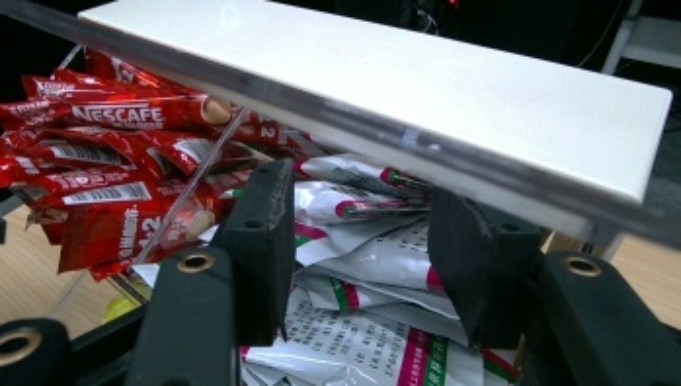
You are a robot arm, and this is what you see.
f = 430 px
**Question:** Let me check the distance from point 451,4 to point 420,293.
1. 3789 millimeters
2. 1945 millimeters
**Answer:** 2

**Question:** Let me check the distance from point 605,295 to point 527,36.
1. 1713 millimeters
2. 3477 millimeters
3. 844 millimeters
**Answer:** 1

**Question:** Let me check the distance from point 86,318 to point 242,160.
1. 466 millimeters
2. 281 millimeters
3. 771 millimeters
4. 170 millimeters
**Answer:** 2

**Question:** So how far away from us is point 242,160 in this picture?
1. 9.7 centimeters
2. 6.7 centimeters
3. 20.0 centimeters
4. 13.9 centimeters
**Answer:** 3

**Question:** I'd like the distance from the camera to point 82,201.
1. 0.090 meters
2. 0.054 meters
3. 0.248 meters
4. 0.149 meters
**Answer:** 4

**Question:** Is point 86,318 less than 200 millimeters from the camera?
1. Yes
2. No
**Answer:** 2

